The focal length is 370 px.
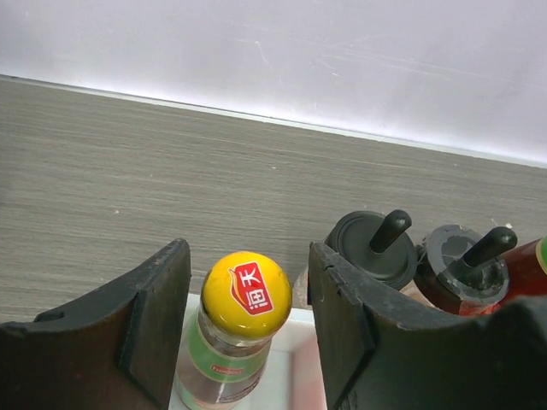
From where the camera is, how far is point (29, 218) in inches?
12.73

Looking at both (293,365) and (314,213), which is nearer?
(293,365)

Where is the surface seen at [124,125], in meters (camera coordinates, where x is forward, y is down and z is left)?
(0.407, -0.089, 0.168)

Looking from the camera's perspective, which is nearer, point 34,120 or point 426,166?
point 34,120

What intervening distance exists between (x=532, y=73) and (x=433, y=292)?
1.079ft

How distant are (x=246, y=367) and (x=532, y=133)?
531mm

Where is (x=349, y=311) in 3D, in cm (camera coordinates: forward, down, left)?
(8.7, 2.5, -1.8)

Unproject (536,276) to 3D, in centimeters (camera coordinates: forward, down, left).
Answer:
(25.6, 4.8, -17.7)

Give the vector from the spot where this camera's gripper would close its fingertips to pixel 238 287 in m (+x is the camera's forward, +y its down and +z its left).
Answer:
(-0.023, 0.009, 0.002)

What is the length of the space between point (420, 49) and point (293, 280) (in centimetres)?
28.5

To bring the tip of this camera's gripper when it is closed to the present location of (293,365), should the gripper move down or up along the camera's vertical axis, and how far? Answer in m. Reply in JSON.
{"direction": "down", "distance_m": 0.109}

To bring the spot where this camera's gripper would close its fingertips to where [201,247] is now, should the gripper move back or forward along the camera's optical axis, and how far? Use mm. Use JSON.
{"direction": "forward", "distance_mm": 196}

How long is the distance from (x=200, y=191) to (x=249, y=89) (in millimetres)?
153

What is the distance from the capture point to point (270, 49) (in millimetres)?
409

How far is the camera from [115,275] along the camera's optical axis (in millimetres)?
312

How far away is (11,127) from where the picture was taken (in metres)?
0.373

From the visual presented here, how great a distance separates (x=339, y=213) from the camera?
401 millimetres

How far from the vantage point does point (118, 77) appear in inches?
17.13

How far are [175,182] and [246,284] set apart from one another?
27.4 cm

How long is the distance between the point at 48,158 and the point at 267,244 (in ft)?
0.783

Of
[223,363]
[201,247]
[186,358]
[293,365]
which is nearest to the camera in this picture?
[223,363]

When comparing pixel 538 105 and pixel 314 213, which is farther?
pixel 538 105

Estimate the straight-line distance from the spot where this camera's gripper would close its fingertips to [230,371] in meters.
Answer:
0.052

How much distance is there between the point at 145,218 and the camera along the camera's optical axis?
349 millimetres

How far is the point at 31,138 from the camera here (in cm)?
37.0

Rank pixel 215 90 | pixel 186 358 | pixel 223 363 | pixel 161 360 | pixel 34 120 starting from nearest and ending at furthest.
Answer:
1. pixel 161 360
2. pixel 223 363
3. pixel 186 358
4. pixel 34 120
5. pixel 215 90

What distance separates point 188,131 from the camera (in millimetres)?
422
